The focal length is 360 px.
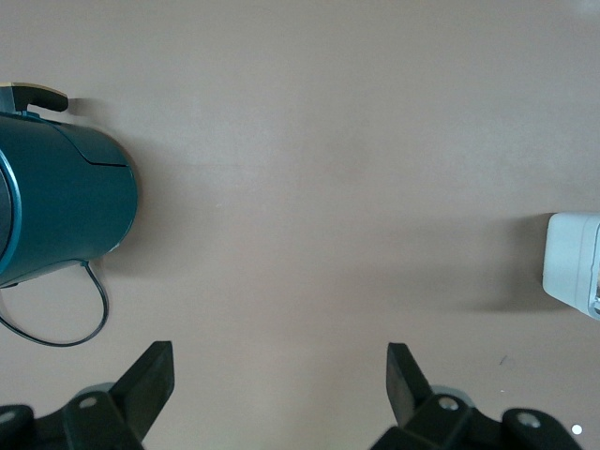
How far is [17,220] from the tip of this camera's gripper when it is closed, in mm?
372

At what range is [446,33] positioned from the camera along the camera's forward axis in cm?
57.8

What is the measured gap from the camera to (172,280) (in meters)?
0.646

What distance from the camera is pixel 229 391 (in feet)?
2.184

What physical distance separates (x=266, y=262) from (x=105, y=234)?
258 millimetres

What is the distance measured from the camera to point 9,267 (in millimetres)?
392

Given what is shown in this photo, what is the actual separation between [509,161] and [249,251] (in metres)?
0.461

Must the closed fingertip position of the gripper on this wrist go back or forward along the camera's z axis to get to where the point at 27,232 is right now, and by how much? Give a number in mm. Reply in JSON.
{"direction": "forward", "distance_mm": 230}

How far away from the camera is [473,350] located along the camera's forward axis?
635 millimetres

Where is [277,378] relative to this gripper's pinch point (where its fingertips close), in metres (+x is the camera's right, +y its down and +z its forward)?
(-0.035, 0.209, 0.494)

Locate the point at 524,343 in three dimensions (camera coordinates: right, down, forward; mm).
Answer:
(388, 200, 630)

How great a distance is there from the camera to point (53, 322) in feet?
2.174

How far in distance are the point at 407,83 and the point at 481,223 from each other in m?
0.263

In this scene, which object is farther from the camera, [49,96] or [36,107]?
[36,107]

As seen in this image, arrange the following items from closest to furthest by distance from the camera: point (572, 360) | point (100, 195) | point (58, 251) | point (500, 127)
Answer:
point (58, 251) → point (100, 195) → point (500, 127) → point (572, 360)

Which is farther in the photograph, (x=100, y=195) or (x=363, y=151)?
(x=363, y=151)

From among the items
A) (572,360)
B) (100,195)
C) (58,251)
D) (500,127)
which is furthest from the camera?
(572,360)

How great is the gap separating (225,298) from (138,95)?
379 millimetres

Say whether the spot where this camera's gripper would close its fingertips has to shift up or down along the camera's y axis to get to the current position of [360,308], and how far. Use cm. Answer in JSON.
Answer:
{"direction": "down", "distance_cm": 7.8}

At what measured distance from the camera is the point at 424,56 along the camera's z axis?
583mm

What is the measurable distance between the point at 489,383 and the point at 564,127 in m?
0.454

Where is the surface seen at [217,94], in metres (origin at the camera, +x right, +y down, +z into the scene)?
(-0.143, -0.225, 0.605)

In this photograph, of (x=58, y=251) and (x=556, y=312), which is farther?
(x=556, y=312)

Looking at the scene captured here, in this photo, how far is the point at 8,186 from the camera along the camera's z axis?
378mm

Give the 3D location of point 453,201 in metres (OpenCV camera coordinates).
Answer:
(0.252, -0.047, 0.608)

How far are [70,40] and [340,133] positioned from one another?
0.479 metres

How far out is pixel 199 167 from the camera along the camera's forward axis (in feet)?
2.035
